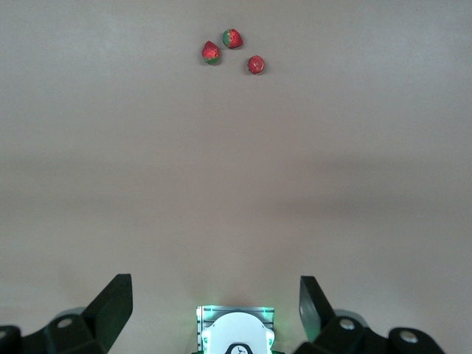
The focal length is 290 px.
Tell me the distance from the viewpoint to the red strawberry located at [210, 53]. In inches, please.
20.1 in.
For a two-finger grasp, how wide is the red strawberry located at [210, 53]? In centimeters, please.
3.3 cm.
